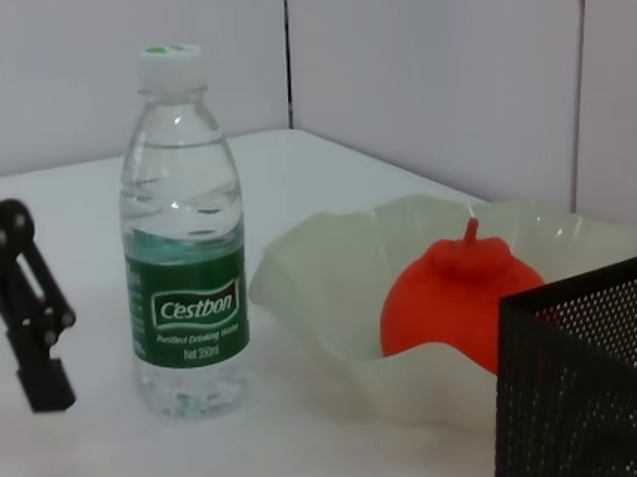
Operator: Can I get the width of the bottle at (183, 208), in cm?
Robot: Approx. 5.8 cm
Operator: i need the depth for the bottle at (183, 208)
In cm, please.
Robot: Approx. 41.7 cm
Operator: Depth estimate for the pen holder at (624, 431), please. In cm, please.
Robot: Approx. 26.2 cm
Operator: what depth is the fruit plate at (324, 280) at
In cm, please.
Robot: Approx. 52.0 cm
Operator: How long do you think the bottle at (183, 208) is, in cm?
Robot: Approx. 17.9 cm
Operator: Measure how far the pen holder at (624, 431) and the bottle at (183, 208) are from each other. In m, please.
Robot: Approx. 0.217 m
